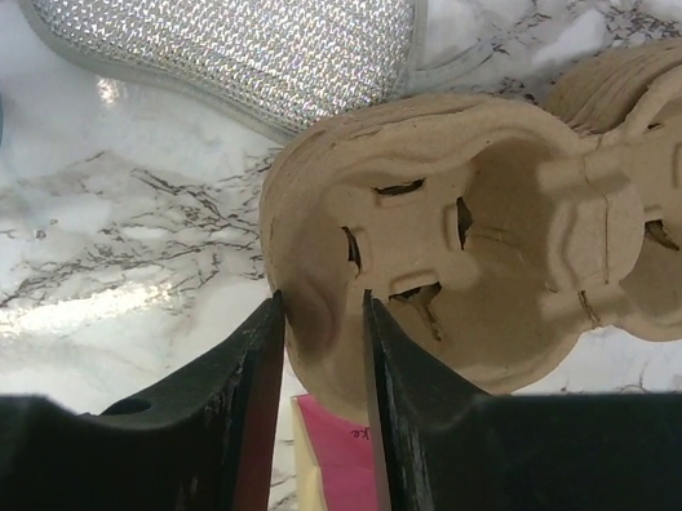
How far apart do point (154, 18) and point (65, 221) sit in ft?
0.31

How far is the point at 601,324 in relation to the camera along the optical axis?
181 millimetres

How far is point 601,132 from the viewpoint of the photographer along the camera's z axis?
15.7cm

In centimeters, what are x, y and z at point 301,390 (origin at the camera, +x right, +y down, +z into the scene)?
(-2.1, 7.1, 26.8)

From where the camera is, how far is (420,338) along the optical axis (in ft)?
0.61

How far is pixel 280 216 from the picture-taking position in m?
0.15

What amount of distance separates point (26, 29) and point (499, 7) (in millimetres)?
196

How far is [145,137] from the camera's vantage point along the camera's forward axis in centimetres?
21.3

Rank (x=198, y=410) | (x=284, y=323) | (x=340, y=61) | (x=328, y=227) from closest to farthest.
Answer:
(x=198, y=410) < (x=284, y=323) < (x=328, y=227) < (x=340, y=61)

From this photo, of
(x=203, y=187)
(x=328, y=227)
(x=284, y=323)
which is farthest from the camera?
(x=203, y=187)

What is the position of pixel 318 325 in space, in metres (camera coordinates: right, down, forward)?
(-0.007, 0.022, 0.158)

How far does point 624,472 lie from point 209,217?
21.5 centimetres

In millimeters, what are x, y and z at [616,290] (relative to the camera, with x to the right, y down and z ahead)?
(101, 13, 184)

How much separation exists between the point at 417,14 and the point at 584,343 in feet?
0.68

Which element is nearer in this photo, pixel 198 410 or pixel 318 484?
pixel 198 410

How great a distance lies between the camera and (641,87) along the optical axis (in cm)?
15.7

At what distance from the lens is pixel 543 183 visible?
0.532ft

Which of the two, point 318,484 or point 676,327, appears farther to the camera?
point 318,484

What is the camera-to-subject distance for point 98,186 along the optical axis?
0.707ft

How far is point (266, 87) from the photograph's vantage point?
0.652 ft

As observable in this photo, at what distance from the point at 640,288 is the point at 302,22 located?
167 mm

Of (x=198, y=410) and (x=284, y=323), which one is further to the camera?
(x=284, y=323)

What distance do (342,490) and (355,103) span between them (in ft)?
0.53
